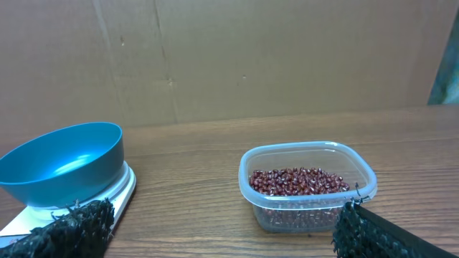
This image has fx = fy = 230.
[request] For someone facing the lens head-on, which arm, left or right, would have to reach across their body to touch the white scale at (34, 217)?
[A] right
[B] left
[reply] B
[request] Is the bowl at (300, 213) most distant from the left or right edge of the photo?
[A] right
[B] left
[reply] B
